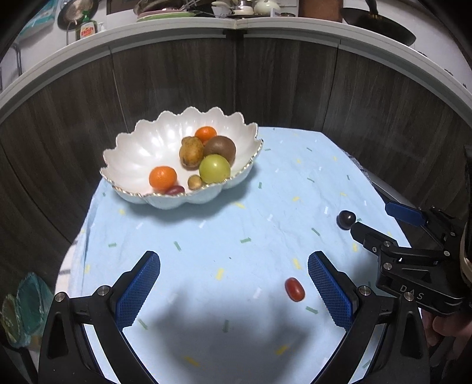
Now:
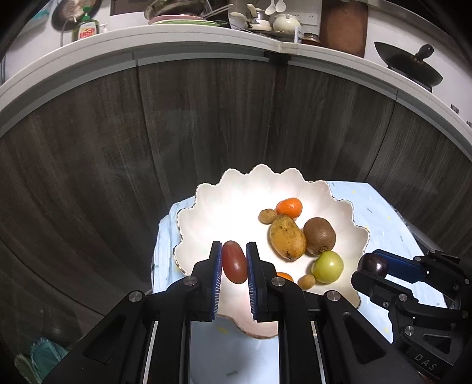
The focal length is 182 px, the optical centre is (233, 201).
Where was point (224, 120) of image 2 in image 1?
[184, 87]
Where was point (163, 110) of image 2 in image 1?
[130, 81]
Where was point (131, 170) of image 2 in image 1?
[108, 123]
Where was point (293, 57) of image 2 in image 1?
[249, 31]
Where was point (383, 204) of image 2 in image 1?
[331, 147]
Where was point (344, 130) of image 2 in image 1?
[294, 85]
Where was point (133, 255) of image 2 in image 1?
hidden
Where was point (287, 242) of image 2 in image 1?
[185, 151]
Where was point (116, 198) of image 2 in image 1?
[97, 143]
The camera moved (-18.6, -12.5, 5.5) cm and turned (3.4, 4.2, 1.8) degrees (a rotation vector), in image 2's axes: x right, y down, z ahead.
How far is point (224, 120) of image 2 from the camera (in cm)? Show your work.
In image 1: (184, 87)
Lens distortion: too large to triangulate
Depth ≈ 44.5 cm
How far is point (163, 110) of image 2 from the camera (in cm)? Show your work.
In image 1: (130, 81)
Lens distortion: too large to triangulate
Depth ≈ 30.4 cm
